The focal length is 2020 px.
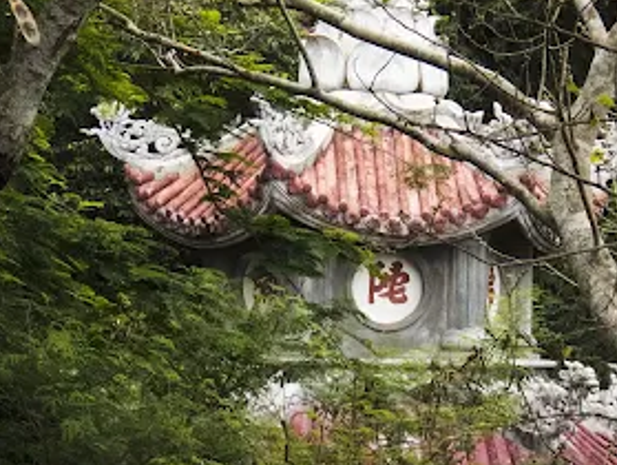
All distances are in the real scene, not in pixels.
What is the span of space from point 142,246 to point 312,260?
2.63 feet

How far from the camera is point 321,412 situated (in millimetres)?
5112

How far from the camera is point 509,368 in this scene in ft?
15.0

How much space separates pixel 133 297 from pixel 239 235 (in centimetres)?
195

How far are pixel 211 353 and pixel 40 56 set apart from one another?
9.91ft

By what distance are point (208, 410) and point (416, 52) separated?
76.9 inches

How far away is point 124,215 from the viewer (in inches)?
450

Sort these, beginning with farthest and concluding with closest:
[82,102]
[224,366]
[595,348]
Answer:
[595,348] > [82,102] > [224,366]

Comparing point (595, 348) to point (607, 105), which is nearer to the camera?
point (607, 105)

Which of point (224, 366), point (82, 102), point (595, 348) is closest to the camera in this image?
point (224, 366)

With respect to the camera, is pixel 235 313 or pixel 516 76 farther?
pixel 516 76

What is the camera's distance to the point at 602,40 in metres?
3.84

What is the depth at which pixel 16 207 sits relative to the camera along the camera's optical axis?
18.5 feet

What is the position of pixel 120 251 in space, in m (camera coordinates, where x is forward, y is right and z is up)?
(6.83, -0.63, -0.06)

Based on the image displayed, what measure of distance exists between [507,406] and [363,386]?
456 mm

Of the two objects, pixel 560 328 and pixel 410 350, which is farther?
pixel 560 328

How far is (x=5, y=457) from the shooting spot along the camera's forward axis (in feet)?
17.7

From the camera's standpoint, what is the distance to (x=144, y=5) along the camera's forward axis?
227 inches

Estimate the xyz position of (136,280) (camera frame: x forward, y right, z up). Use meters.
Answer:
(6.68, -0.56, -0.16)

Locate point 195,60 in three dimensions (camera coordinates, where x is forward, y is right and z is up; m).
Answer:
(5.16, -0.28, 0.43)

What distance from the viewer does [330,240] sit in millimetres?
6355

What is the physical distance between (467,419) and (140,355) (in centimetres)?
138

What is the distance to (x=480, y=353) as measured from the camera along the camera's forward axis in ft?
15.0
